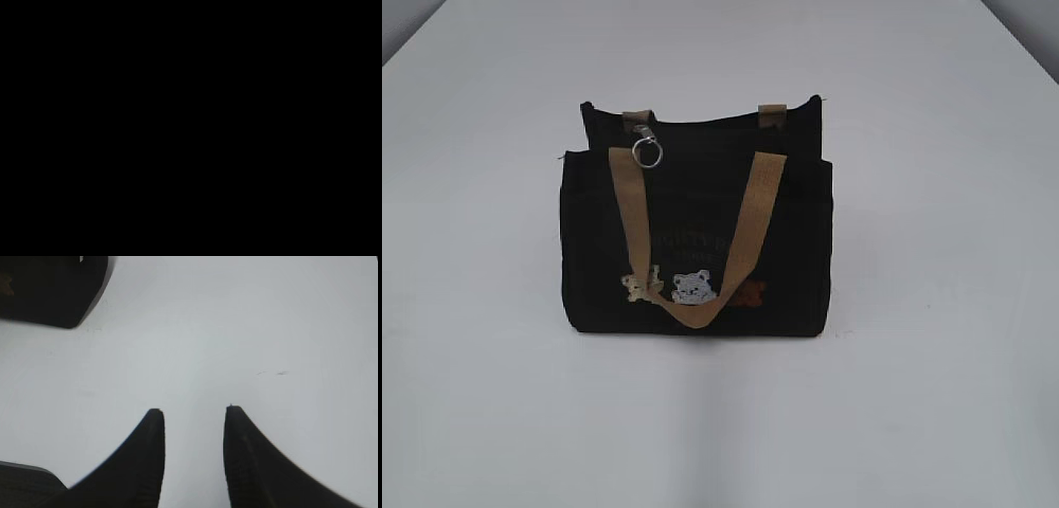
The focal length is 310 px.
How far apart are the fingertips and the bag at (48,273)? Give it in millimetres. About 333 mm.
